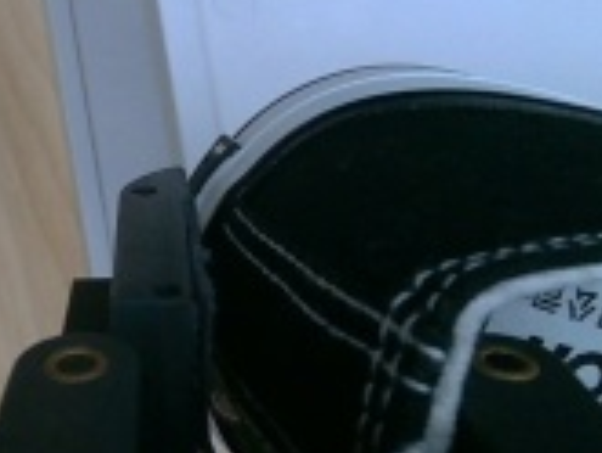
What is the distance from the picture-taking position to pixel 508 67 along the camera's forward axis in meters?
0.225

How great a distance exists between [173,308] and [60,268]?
273 millimetres

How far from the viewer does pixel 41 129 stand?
33.0cm

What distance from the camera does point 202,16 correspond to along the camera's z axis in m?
0.181

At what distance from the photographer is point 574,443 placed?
2.60 inches

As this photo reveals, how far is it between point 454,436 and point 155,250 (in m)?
0.039

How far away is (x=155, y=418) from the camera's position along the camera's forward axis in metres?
0.080

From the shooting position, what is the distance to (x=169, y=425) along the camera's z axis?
0.080m

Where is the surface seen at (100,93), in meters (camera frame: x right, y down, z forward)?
(-0.087, -0.058, 0.333)

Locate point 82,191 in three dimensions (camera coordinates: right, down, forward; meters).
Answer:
(-0.094, -0.015, 0.331)

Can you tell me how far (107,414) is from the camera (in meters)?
0.065

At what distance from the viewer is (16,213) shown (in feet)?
1.075

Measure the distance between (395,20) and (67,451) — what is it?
169 millimetres

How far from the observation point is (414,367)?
0.241 ft

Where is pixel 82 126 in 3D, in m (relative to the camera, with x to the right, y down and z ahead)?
(-0.094, -0.043, 0.329)
